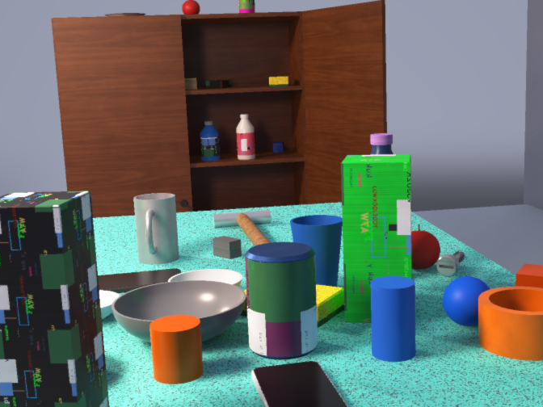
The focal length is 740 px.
[INFO] dist the cylinder located at (x=393, y=318) to the box located at (x=374, y=226): 0.14 metres.
[INFO] depth reading for the spot at pixel (x=159, y=330): 0.72 metres.
[INFO] the cylinder located at (x=393, y=318) distance from viewpoint: 0.74 metres.
[INFO] estimated 3D distance, the spot at pixel (x=93, y=145) to the ball located at (x=464, y=300): 2.01 metres.
